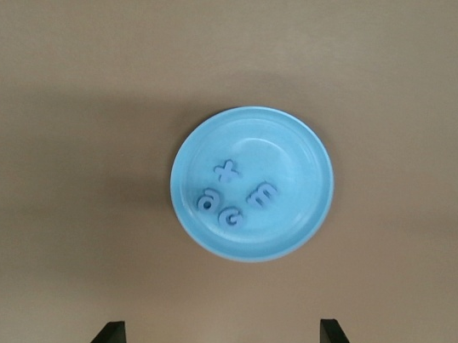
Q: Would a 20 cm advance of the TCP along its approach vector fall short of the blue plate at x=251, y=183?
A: yes
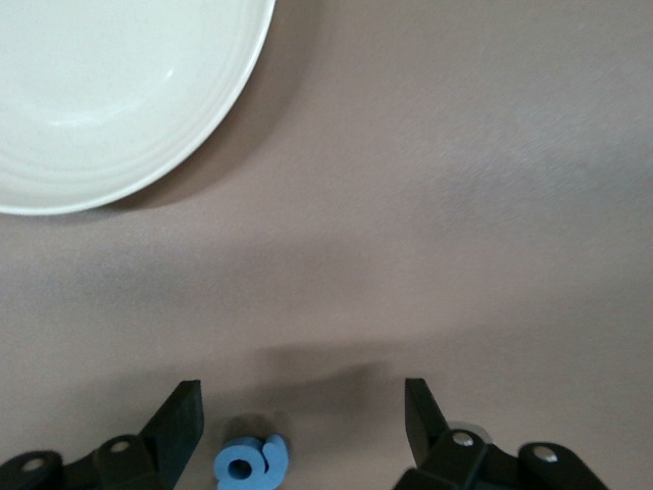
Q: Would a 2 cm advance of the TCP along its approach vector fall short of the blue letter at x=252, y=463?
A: no
